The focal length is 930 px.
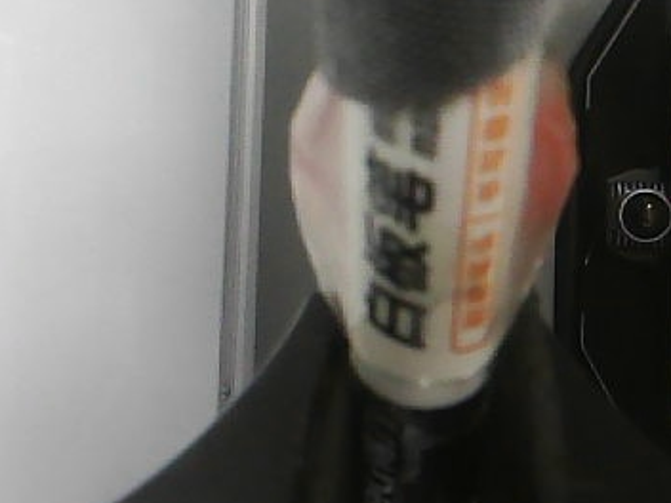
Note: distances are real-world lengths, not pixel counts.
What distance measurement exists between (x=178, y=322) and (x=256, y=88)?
0.098m

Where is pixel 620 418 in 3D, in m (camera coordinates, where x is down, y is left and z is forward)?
(0.016, -0.028, 0.091)

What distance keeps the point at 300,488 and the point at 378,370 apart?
0.081 feet

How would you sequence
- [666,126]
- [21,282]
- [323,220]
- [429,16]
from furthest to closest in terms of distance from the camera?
[666,126]
[21,282]
[323,220]
[429,16]

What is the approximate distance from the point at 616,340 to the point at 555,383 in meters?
0.851

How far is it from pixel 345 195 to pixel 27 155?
0.247 metres

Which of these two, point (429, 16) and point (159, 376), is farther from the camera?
point (159, 376)

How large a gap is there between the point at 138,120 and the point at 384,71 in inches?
11.03

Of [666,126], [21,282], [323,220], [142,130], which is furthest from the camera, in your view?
[666,126]

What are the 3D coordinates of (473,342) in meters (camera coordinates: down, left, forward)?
(0.009, -0.014, 0.096)

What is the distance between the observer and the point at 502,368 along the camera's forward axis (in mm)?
101

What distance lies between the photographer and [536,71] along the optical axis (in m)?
0.082

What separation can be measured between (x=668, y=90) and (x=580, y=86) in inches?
4.13

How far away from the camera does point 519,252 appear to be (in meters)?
0.094

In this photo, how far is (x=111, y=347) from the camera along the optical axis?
13.61 inches

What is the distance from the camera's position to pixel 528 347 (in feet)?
0.332

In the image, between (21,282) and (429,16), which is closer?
(429,16)

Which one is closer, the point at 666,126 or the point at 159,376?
the point at 159,376

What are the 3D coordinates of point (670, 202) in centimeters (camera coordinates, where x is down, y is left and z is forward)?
(-4.3, -30.5, 83.2)

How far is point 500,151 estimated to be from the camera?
0.274 ft

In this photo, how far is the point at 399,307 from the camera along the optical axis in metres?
0.094

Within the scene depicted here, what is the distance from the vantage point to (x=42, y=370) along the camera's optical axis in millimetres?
326

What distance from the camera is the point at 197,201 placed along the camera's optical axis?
370 millimetres
